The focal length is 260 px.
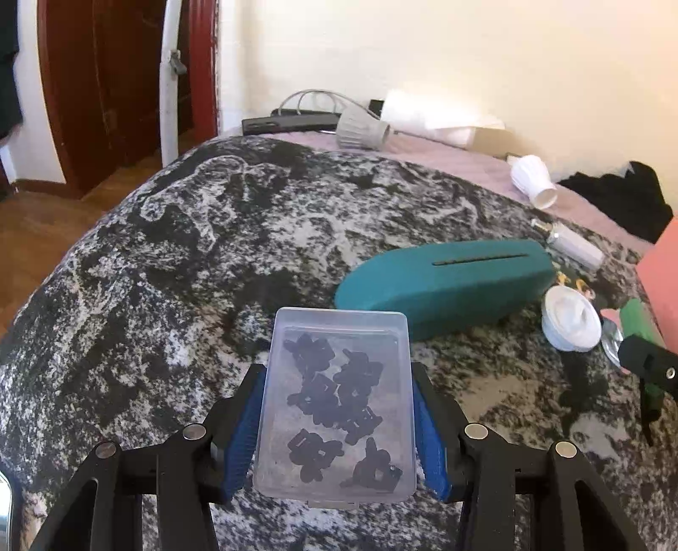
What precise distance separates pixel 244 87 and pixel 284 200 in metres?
0.482

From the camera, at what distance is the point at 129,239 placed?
22.0 centimetres

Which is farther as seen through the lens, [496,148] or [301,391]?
[496,148]

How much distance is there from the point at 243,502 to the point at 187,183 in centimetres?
30.3

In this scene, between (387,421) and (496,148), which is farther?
(496,148)

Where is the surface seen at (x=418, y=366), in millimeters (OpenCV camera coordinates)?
(32, 31, 103)

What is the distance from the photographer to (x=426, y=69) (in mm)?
411

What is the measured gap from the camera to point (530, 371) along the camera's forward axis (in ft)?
0.535

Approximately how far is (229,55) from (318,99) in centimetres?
25.3

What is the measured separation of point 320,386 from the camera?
0.315ft

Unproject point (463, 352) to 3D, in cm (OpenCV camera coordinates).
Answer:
(8.6, 4.5, 17.2)

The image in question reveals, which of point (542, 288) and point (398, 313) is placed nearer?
point (398, 313)

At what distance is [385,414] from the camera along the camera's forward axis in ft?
0.293

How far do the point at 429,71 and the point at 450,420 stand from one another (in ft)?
1.883

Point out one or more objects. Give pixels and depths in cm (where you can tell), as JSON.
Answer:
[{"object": "clear plastic box", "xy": [339, 403]}, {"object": "black-and-white mottled cloth", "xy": [191, 254], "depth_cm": 21.4}]

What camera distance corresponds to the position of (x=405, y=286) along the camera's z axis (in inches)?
5.27

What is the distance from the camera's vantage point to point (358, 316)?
0.366 ft

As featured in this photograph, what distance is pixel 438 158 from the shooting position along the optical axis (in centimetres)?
34.7
